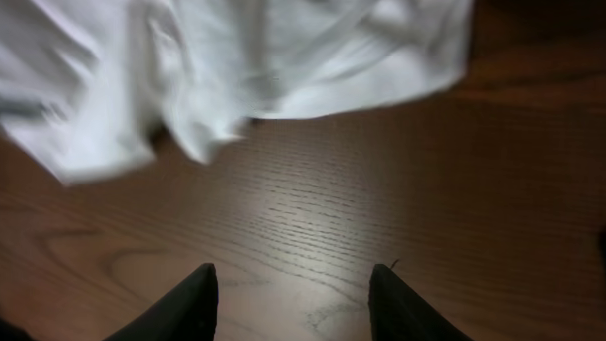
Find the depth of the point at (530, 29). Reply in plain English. Approximately 195 millimeters.
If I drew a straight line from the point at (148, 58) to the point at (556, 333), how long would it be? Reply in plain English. Straight line: 377 millimeters.
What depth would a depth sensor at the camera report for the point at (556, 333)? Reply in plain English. The camera is 234 millimeters from the point at (556, 333).
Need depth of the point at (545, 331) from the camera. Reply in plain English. The camera is 236 millimeters from the point at (545, 331).
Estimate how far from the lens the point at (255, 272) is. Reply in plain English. Depth: 296 millimeters.
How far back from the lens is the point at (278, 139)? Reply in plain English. It's about 257 millimeters away.
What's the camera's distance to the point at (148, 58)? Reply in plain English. Approximately 270 millimeters.
